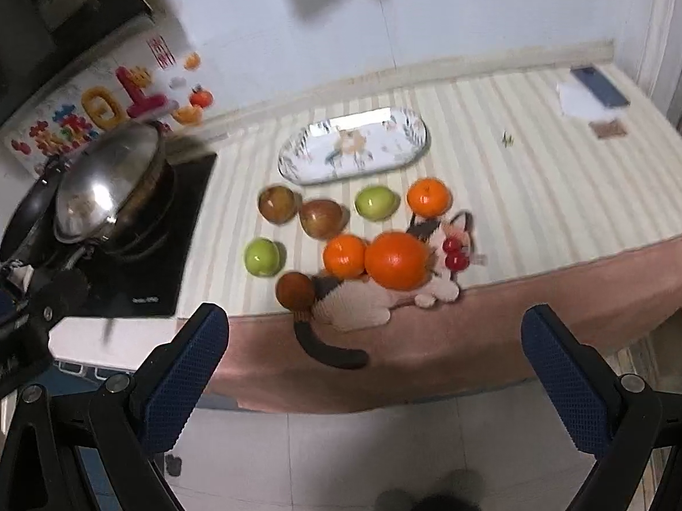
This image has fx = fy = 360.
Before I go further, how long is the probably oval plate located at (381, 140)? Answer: 28.1 cm.
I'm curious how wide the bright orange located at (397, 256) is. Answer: 8.4 cm.
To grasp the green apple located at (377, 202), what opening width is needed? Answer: 5.9 cm.
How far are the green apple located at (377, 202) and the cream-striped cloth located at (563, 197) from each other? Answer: 29.3 cm.
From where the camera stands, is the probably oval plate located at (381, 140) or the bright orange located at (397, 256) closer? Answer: The bright orange.
